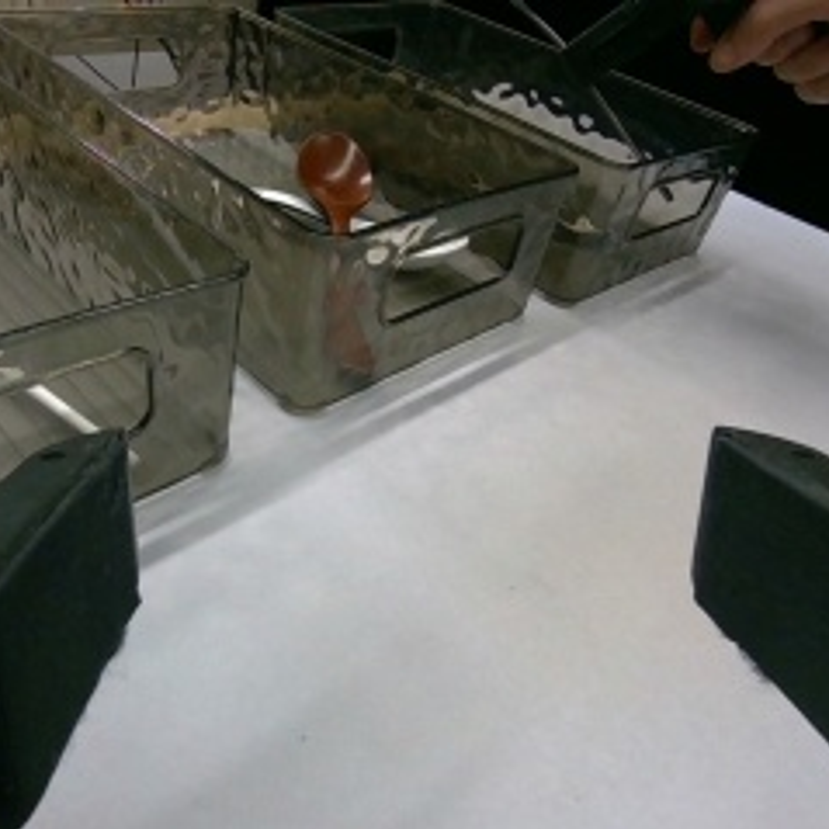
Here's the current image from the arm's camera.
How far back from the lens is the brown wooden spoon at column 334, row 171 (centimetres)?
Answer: Its depth is about 38.5 cm.
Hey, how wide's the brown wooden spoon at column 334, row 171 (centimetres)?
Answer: It measures about 3.7 cm.
